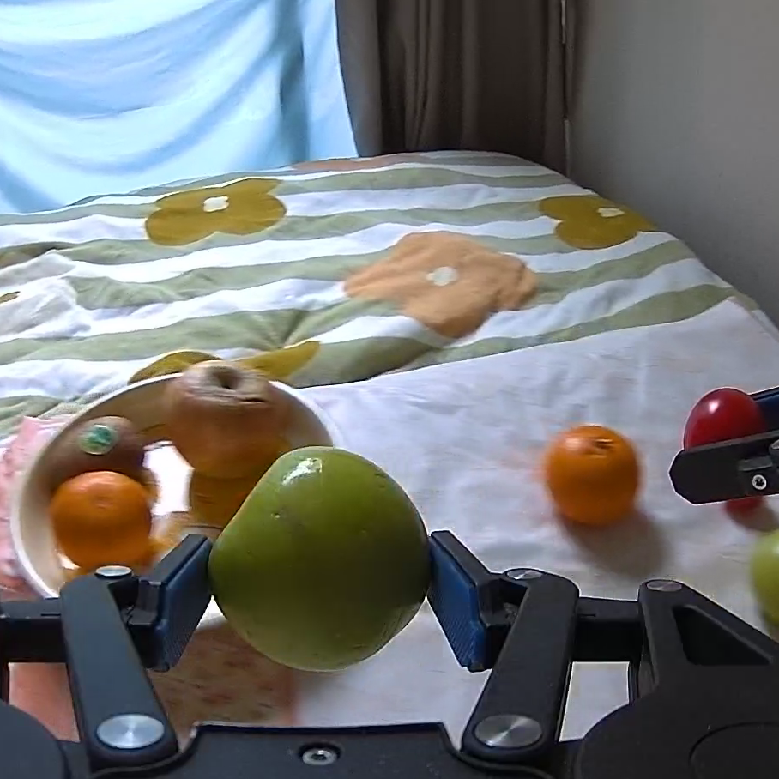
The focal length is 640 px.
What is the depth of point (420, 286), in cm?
92.1
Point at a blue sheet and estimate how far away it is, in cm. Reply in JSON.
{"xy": [128, 81], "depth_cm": 139.2}
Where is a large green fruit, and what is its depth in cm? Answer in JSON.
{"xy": [321, 558], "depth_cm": 12.0}
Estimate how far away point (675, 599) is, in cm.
8.9
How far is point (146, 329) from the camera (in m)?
0.899
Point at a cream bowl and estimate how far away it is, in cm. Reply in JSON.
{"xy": [29, 485], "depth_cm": 35.7}
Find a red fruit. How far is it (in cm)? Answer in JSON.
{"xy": [724, 413], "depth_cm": 18.0}
